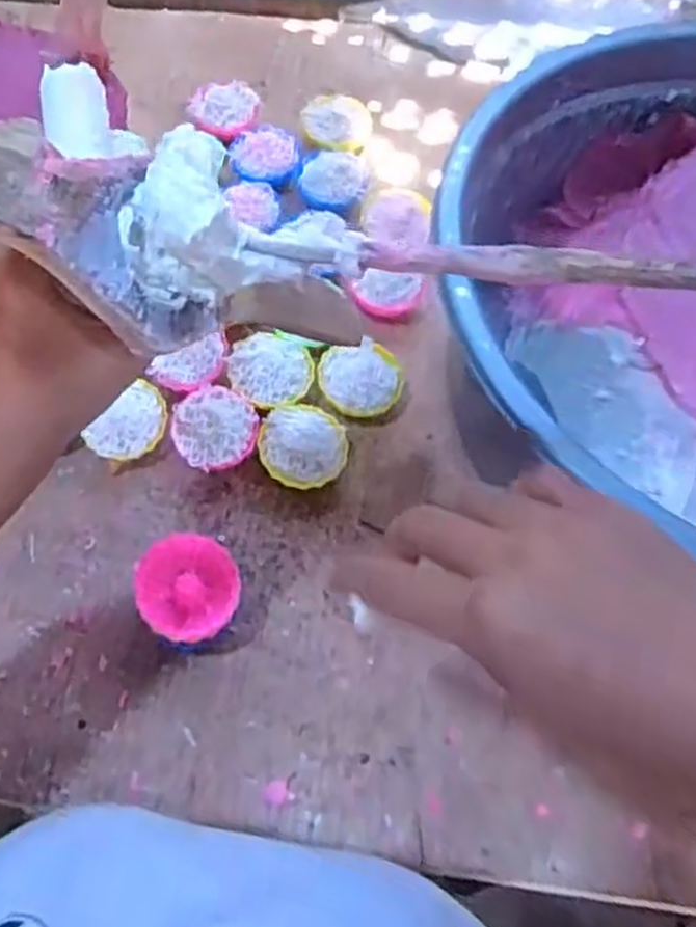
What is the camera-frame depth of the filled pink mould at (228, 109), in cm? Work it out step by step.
Edges: (195, 92), (256, 126)
True size across the view ~ 6.4 cm
Apparent size = sqrt((256 - 195)**2 + (126 - 92)**2) = 70 px
Focal length ~ 830 px
Depth = focal length * true size / apparent size = 830 * 6.4 / 70 = 75.9 cm
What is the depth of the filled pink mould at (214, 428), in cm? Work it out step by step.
Edges: (170, 428), (259, 428)
True size across the view ~ 6.5 cm
Apparent size = 259 - 170 = 89 px
Depth = focal length * true size / apparent size = 830 * 6.5 / 89 = 60.6 cm
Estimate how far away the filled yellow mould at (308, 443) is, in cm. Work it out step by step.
Edges: (256, 448), (349, 448)
True size across the view ~ 6.7 cm
Apparent size = 349 - 256 = 93 px
Depth = focal length * true size / apparent size = 830 * 6.7 / 93 = 59.8 cm
